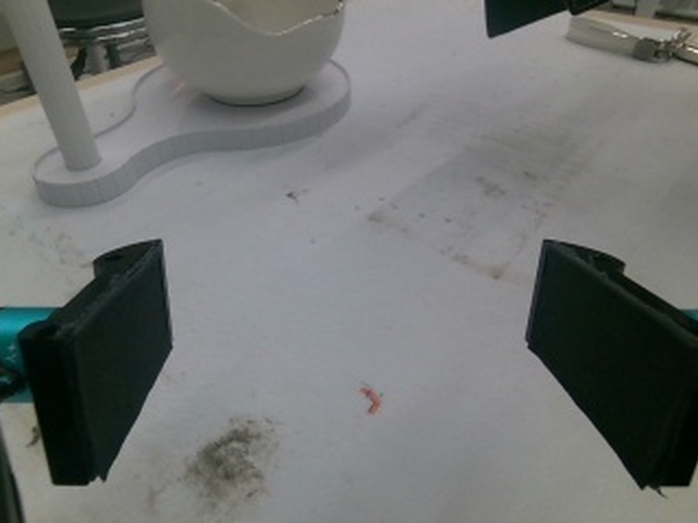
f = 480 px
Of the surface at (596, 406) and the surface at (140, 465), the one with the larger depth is the surface at (140, 465).
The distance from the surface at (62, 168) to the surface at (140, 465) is 19 cm.
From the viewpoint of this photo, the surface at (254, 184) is 28 cm away.
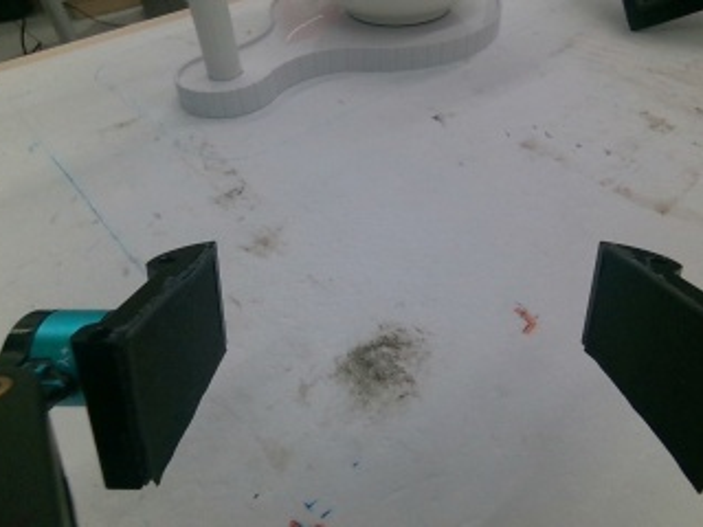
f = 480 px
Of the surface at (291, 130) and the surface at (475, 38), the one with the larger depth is the surface at (475, 38).
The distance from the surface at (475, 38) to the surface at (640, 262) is 27 cm.
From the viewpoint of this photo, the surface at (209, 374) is 10 cm away.
